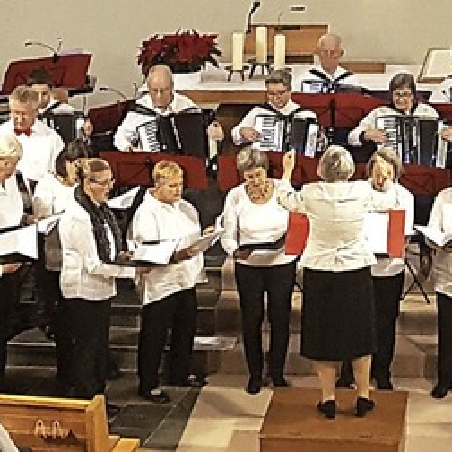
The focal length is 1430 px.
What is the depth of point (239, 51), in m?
10.973
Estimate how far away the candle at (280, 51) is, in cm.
1114.8
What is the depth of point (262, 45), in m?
11.320
